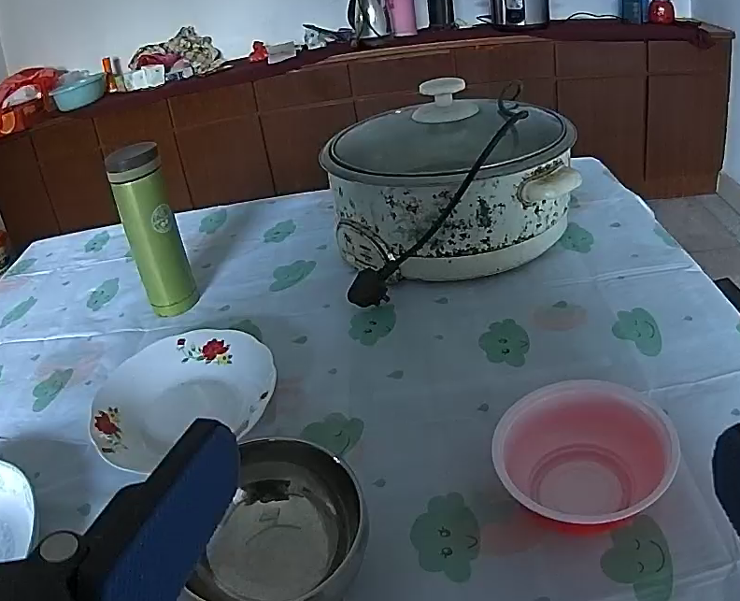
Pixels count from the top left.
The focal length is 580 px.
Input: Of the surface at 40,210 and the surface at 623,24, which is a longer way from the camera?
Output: The surface at 40,210.
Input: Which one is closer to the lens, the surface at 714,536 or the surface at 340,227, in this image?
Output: The surface at 714,536.
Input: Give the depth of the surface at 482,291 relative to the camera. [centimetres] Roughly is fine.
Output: ~58 cm.
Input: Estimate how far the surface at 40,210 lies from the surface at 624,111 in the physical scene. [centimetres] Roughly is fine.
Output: ~284 cm.
